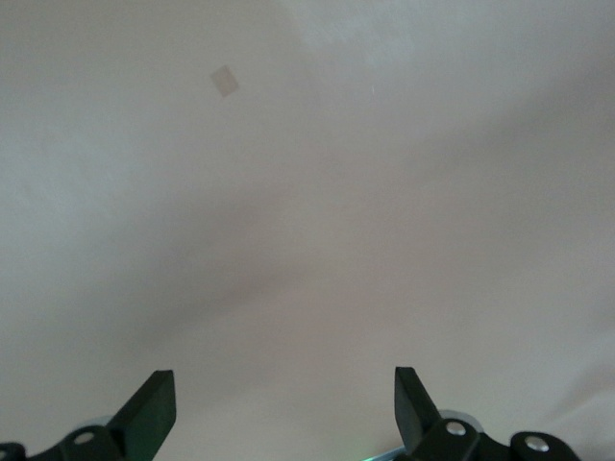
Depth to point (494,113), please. ~47.1 cm
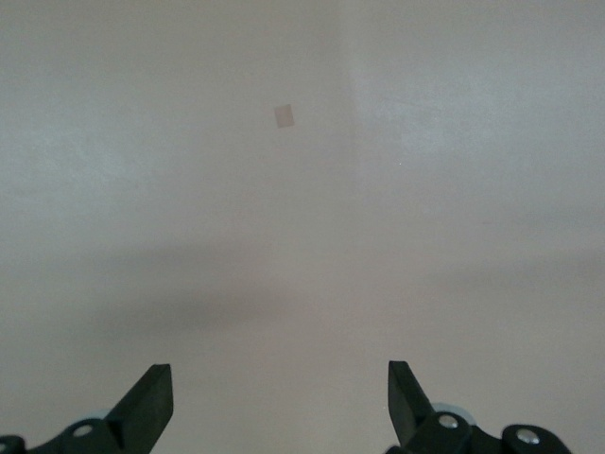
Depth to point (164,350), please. ~56.5 cm
